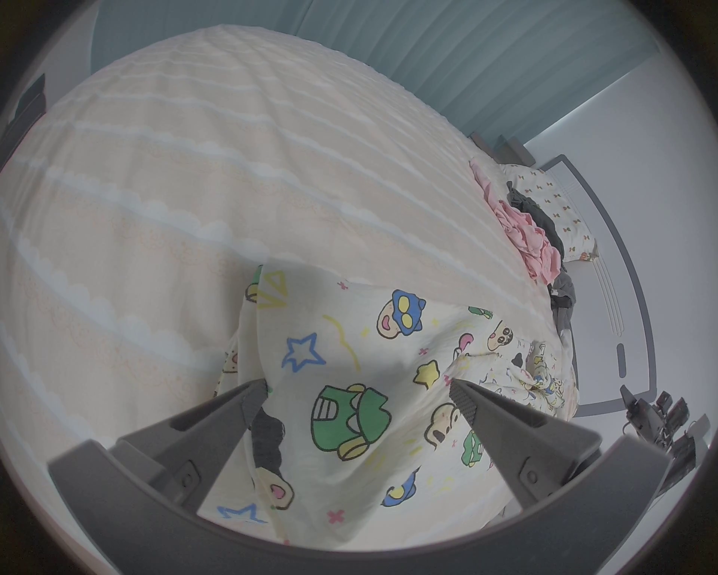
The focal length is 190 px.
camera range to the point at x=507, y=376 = 20 cm
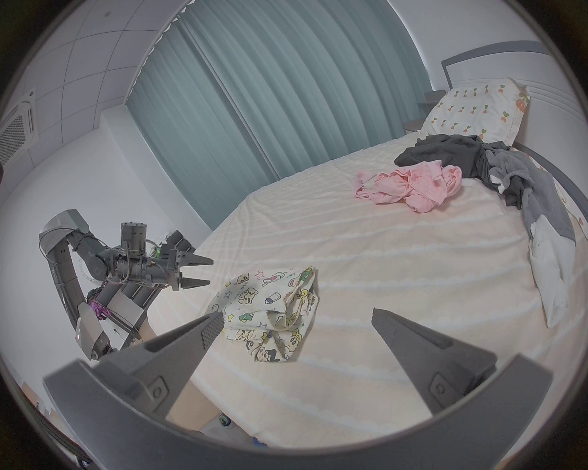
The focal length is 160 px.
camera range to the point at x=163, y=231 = 201 cm
